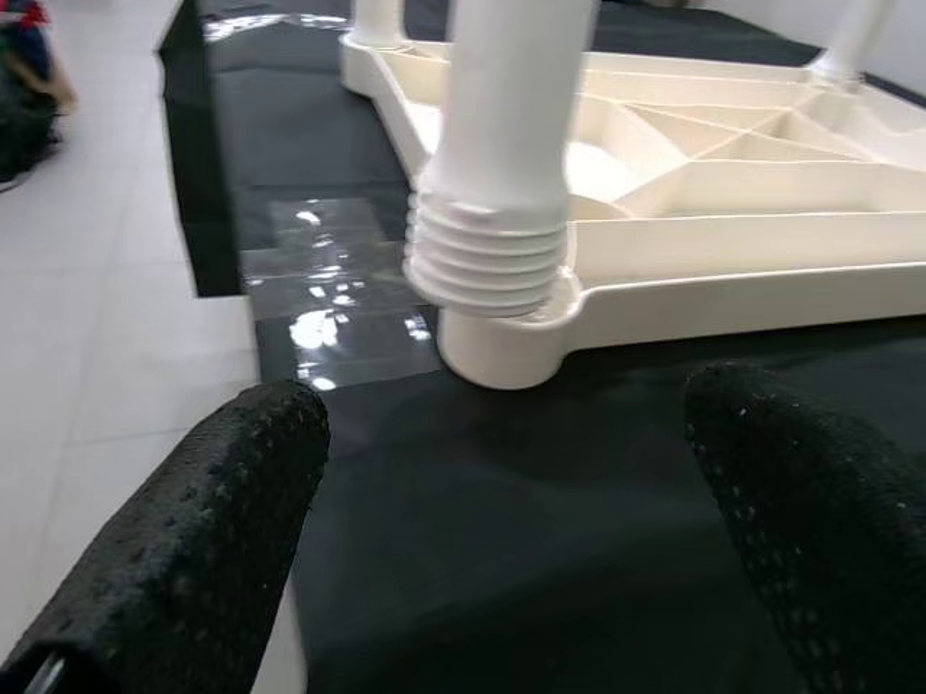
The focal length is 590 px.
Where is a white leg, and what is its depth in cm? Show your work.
Location: (486, 234)
Opposite edges: (438, 145), (562, 161)
Apparent size = √((562 - 438)² + (161 - 145)²) = 125 px
True size ≈ 3.6 cm
Depth = focal length · true size / apparent size = 590 · 3.6 / 125 = 17.0 cm
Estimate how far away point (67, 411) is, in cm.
102.2
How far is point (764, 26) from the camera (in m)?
0.869
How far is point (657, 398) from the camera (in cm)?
21.7
